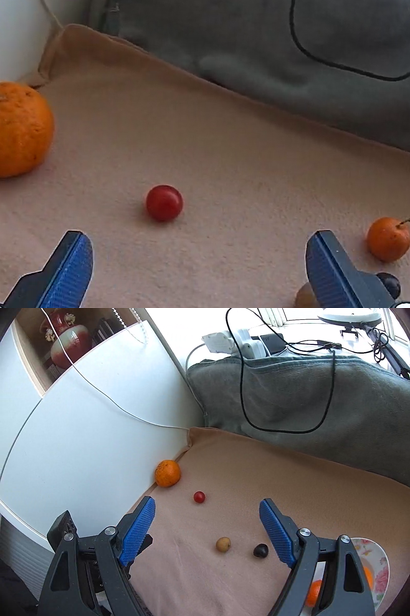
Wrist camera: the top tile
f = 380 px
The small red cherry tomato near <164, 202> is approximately 2.6 cm in width.
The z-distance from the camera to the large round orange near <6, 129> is 22.2 cm.
